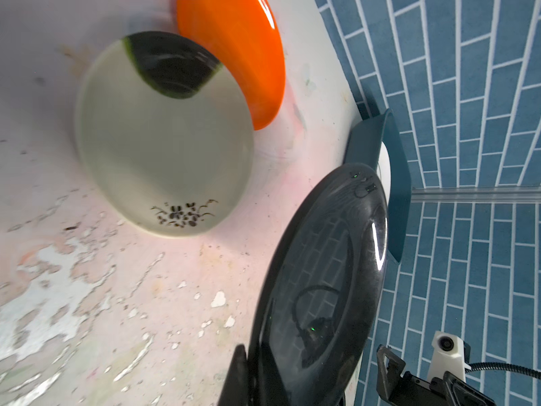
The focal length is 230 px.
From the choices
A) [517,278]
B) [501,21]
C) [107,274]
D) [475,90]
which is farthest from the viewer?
[517,278]

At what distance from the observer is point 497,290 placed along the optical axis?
643 mm

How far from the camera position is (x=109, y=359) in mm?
163

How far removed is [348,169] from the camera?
121 millimetres

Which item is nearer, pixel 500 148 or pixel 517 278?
pixel 500 148

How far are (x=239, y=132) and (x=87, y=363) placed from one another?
227 millimetres

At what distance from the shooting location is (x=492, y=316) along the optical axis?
2.051ft

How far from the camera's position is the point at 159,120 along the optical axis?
19.8 centimetres

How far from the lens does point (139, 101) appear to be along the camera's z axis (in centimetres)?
18.2

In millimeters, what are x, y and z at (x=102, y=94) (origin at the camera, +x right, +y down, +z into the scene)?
(-119, -72, 157)

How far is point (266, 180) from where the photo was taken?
0.314 m

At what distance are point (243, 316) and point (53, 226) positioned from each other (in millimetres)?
219

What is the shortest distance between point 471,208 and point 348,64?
0.587 meters

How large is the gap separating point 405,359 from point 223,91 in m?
0.826

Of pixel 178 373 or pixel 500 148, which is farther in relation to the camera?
pixel 500 148

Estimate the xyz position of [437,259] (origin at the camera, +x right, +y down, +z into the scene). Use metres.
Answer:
(0.513, 0.167, 0.744)

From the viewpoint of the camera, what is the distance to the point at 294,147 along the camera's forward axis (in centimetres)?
36.6

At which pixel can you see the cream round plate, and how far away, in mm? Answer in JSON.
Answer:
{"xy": [162, 140], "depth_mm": 201}
